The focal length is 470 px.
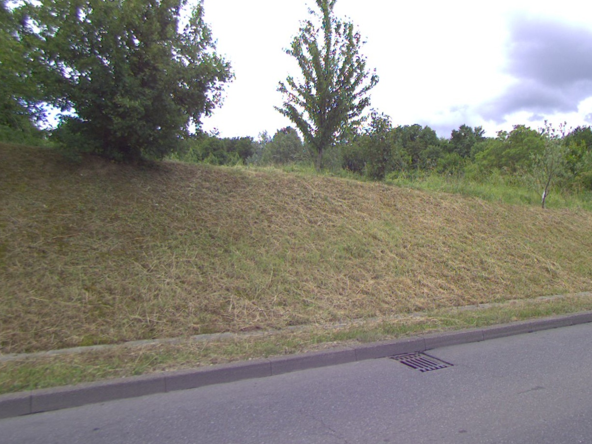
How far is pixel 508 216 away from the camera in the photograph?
41.5 ft

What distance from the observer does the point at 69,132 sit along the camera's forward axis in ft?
28.6

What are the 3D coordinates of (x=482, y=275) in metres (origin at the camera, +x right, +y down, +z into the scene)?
(3.61, 1.00, 9.05)

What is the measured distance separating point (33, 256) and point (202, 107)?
4.92 m

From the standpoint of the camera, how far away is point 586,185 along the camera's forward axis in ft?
61.4

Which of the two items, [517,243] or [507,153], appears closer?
[517,243]

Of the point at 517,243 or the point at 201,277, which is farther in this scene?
the point at 517,243

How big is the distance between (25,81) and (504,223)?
10.9 meters

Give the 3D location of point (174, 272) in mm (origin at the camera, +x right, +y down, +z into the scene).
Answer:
(-1698, 688, 6709)

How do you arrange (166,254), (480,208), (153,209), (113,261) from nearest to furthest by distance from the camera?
(113,261), (166,254), (153,209), (480,208)

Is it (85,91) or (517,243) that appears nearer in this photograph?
(85,91)

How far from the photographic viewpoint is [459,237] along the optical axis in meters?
10.4

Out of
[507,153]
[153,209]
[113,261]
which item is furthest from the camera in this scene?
[507,153]

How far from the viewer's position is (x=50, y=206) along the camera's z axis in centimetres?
717

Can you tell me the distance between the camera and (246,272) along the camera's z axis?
709 cm

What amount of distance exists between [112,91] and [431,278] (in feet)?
20.6

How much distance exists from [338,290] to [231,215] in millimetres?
2414

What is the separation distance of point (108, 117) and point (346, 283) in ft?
15.9

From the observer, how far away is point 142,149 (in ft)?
32.7

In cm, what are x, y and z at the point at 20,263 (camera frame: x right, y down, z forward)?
(-343, 50, 603)

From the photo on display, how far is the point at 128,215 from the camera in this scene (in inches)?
296

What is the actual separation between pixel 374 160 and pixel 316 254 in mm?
5714

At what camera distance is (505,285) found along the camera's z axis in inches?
352
